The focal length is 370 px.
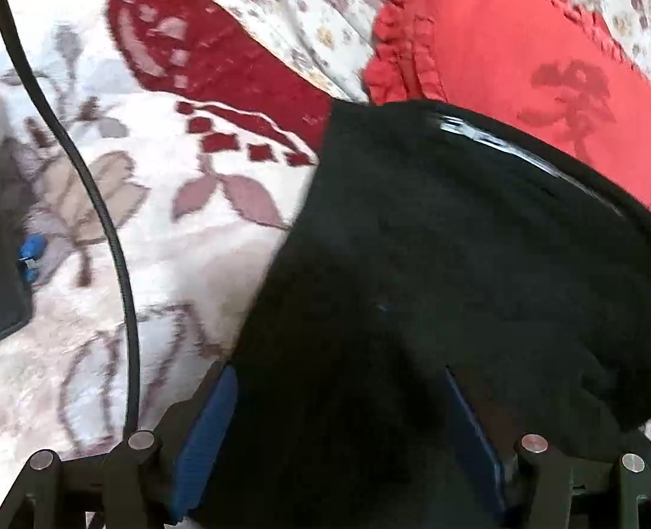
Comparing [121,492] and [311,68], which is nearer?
[121,492]

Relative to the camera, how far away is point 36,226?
0.170 m

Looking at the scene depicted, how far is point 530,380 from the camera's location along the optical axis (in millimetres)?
158

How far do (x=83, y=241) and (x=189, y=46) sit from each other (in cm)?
20.7

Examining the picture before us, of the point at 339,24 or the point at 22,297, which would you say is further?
the point at 339,24

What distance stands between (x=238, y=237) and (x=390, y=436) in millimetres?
136

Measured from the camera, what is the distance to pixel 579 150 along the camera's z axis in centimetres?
27.6

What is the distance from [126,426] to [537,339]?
201 millimetres

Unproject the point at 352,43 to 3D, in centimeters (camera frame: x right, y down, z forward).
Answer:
(2.9, -25.6, 36.9)

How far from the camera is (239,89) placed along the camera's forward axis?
0.298 m

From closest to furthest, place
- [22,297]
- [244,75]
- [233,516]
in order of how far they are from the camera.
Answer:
[233,516] < [22,297] < [244,75]

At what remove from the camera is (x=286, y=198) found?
0.778ft

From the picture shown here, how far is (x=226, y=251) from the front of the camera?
0.199 meters

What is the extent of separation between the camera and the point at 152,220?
0.638ft

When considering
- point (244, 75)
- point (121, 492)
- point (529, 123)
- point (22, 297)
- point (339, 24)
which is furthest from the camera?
point (339, 24)

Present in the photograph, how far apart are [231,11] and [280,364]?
38.4 centimetres

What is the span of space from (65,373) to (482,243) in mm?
214

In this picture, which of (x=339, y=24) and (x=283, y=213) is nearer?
(x=283, y=213)

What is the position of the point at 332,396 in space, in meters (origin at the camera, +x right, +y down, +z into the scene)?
(0.003, 0.052, 0.139)

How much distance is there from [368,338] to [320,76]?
0.318 m

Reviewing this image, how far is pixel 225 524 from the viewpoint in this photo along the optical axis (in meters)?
0.116

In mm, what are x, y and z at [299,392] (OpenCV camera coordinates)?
(-11, 51, 140)

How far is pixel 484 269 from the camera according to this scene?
168mm
